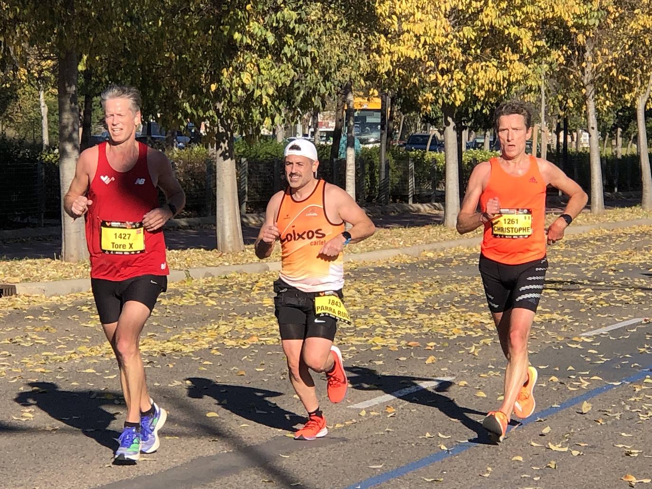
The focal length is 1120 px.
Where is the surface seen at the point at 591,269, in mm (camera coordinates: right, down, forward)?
(4196, 397, 17641)

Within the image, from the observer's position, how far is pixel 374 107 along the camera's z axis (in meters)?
79.1

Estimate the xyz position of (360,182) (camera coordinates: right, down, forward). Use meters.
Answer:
(1.10, -1.95, 35.16)

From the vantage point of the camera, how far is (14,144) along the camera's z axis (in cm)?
2525

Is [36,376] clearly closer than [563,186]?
No

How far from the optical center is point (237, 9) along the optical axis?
16.6 m

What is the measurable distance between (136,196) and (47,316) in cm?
658

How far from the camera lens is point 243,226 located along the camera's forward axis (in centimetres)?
2769

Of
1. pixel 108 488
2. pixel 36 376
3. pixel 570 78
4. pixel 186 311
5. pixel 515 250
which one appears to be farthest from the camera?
pixel 570 78

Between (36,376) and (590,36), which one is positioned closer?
(36,376)

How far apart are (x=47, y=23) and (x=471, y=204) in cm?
933

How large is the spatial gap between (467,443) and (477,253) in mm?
14677

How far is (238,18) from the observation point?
16516mm

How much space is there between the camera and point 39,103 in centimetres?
6981

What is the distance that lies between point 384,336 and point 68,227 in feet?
22.6

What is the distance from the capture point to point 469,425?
286 inches

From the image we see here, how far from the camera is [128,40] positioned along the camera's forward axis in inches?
646

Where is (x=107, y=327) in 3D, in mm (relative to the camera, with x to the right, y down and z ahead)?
(-1243, 476, 6375)

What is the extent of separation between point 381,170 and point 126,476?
97.3ft

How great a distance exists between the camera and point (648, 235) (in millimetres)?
25734

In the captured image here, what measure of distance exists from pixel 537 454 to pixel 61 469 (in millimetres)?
2710

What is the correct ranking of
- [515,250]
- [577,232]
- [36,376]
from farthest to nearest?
1. [577,232]
2. [36,376]
3. [515,250]
